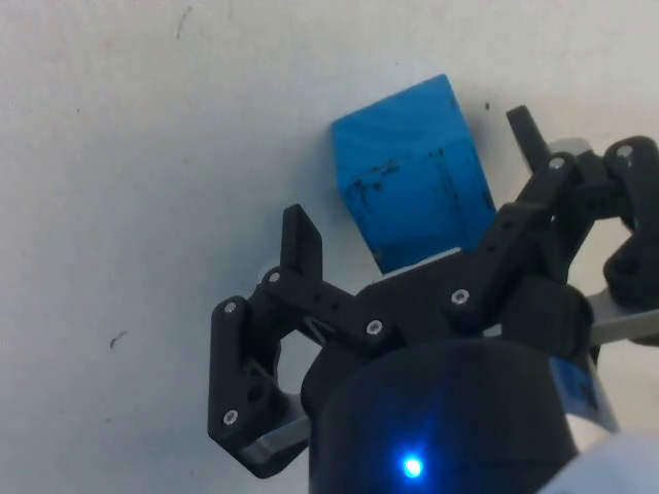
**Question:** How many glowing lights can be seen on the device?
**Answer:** There is one glowing light.

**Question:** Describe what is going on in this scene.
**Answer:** A black robotic gripper with two open fingers is positioned over a pale surface. A blue block with dark scuff marks sits between the fingers, and a bright blue light glows on the gripper's body.

**Question:** Which of these is closer to the viewer: point (273, 27) or point (155, 291)?
**Answer:** point (273, 27)

**Question:** What distance separates the blue cube at pixel (408, 170) from the camera in mm? Roughly is fine.
**Answer:** 215 millimetres

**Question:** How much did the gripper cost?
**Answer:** Can't tell from the photo.

